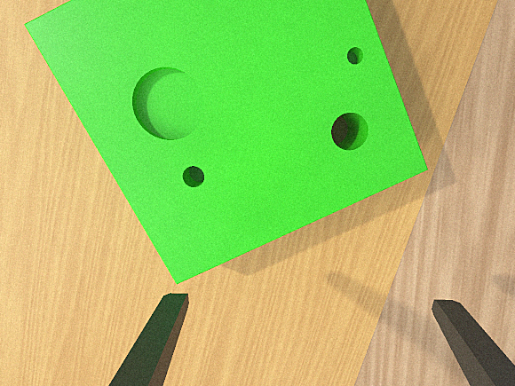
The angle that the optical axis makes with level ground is 78°.
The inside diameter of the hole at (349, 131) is 1.3 cm.
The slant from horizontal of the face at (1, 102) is 0°.
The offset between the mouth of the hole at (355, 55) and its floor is 0.7 cm.
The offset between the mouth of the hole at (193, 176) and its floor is 1.1 cm.
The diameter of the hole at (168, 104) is 2.4 cm.
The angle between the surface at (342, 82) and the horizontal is 0°.
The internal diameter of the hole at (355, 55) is 0.5 cm.
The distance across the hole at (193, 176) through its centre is 0.8 cm.
